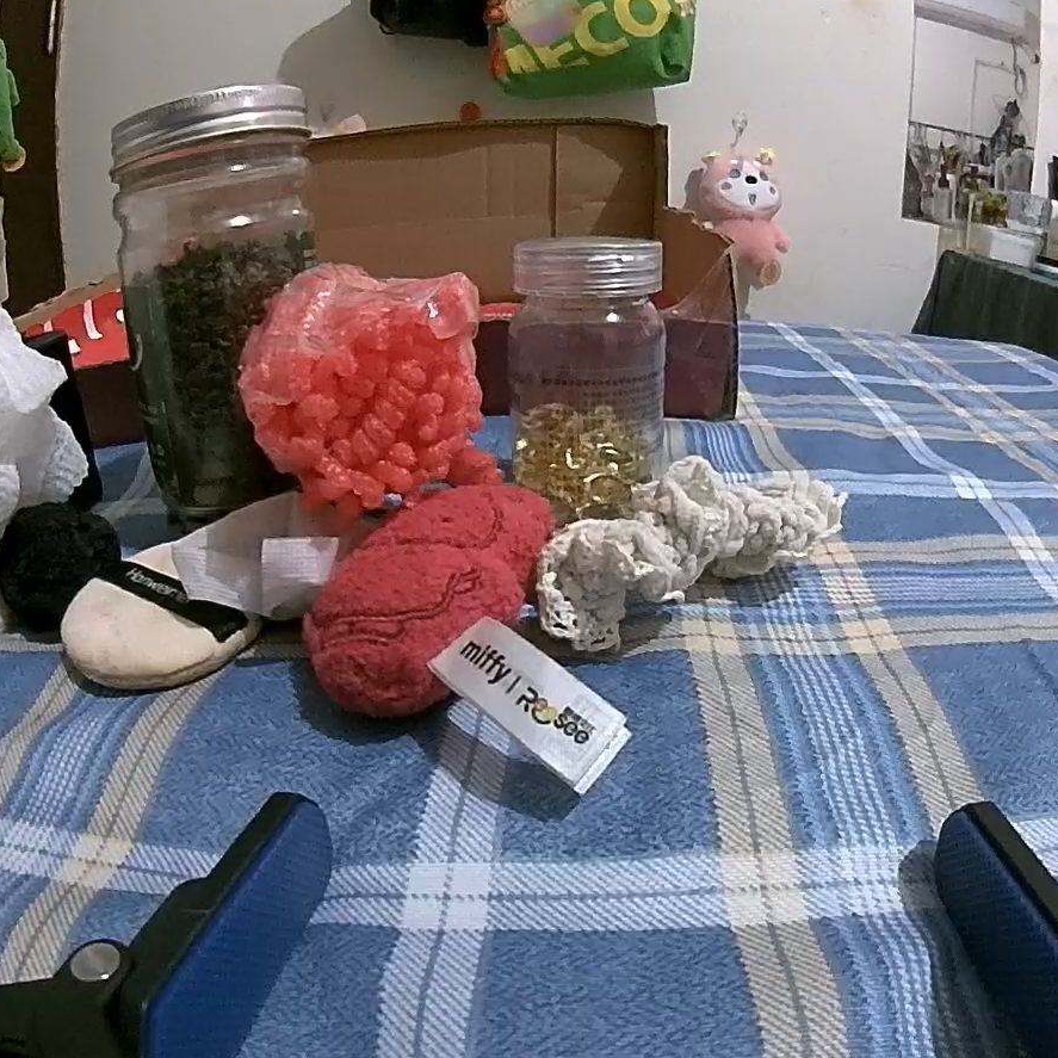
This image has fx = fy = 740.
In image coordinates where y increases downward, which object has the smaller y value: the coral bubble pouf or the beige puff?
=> The coral bubble pouf
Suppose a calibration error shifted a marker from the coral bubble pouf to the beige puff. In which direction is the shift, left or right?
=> Left
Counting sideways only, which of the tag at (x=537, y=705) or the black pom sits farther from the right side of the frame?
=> The black pom
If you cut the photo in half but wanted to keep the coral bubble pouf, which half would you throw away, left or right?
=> Right
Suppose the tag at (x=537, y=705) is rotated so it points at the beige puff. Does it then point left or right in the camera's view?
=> Left
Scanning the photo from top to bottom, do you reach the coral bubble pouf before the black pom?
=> Yes
